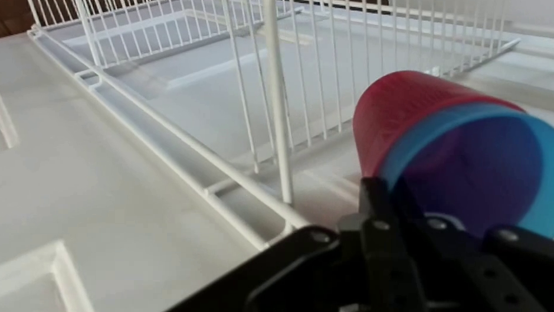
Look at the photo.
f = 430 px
distance camera point <469, 259>
Report lengths in metres. Answer in JSON.
=> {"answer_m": 0.100}
What distance is there between point <469, 259> and the pink cup at <401, 102>? Report lengths in metres. Answer in JSON.
=> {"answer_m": 0.099}
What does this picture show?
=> A close-up from a gripper's camera shows a reddish-pink cup with a blue rim and inside at the gripper's dark jaws, with white wire racks against a pale panelled surface behind.
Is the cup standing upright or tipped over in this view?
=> It looks tipped over, with its open end facing towards the camera.
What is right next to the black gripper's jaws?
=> A cup is right next to the jaws.
Which of the pink cup at <401, 102> or point <337, 59> is the shorter distance from the camera? Answer in JSON.
=> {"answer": "pink cup at <401, 102>"}
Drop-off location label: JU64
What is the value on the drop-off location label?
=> JU64
